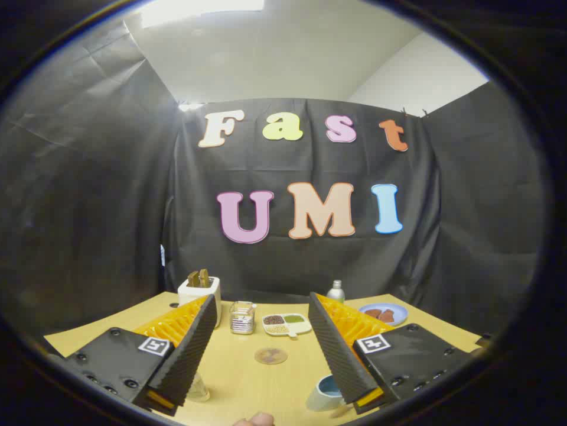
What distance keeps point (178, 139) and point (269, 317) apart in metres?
1.228

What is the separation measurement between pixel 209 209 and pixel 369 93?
1.807 meters

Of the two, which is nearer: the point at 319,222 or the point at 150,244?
the point at 150,244

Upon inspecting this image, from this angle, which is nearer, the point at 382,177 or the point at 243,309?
the point at 243,309

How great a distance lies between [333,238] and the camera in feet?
3.210

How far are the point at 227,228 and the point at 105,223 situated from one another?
2.047ft

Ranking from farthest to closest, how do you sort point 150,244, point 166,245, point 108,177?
1. point 166,245
2. point 150,244
3. point 108,177

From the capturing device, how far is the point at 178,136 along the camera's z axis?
40.37 inches

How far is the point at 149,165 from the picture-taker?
76.8cm

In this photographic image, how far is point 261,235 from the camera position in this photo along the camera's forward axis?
0.986m

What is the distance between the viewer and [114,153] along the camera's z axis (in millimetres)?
516

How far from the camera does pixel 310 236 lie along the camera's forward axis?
38.63 inches

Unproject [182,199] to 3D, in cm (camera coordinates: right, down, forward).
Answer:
(-56.5, -9.1, 98.6)

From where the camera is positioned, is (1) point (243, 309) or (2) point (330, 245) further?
(2) point (330, 245)

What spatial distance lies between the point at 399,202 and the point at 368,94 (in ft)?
4.119

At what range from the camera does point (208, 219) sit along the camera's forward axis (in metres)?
1.000

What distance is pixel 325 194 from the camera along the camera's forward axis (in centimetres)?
102.9

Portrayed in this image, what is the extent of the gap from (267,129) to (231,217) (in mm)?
665

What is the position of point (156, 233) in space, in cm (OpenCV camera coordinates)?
(-63.3, 11.2, 81.3)

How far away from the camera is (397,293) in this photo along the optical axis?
876 millimetres

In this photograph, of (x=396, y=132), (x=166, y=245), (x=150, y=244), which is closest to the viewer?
(x=150, y=244)

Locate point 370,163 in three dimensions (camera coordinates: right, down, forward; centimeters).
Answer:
(53.5, -34.9, 107.4)

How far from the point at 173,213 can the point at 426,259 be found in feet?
4.938
